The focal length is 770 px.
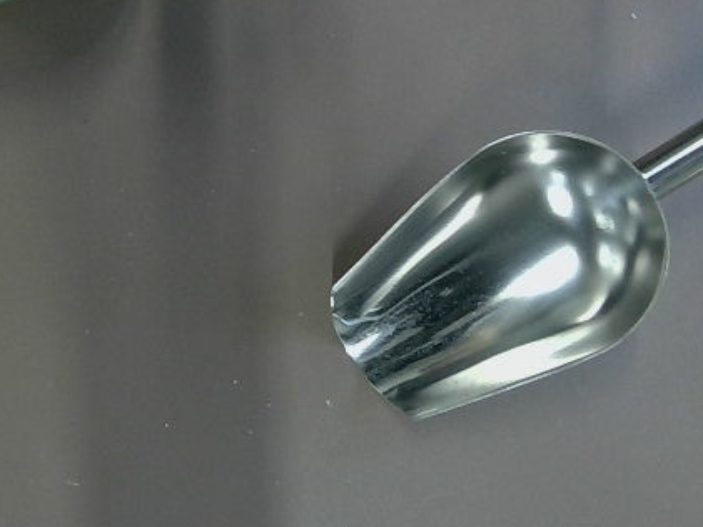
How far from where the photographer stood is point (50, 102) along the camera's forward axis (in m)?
0.357

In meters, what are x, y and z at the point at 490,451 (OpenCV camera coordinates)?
(0.064, 0.087, 0.360)

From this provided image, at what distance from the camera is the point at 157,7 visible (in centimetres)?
35.2

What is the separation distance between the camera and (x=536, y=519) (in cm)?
36.1

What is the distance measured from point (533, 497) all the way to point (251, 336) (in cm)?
15.1

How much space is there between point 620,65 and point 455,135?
8.2 cm

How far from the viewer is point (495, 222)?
12.88 inches

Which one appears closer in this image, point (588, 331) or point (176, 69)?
point (588, 331)

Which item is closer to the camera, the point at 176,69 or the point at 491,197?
the point at 491,197

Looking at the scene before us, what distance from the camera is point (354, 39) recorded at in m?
0.349

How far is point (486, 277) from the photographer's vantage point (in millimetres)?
332

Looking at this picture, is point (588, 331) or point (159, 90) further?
point (159, 90)

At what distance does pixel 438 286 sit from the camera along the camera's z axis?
0.336m

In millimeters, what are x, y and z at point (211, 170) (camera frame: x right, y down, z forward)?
(-64, -43, 356)

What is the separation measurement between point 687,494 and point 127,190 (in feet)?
0.965

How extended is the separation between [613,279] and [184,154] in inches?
7.80

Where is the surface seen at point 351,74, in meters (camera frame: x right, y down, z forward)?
(0.000, -0.087, 0.350)

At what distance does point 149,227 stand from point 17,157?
0.225 ft

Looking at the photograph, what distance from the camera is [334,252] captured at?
0.356 meters

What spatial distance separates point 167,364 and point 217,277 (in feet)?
0.153

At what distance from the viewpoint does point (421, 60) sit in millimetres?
349
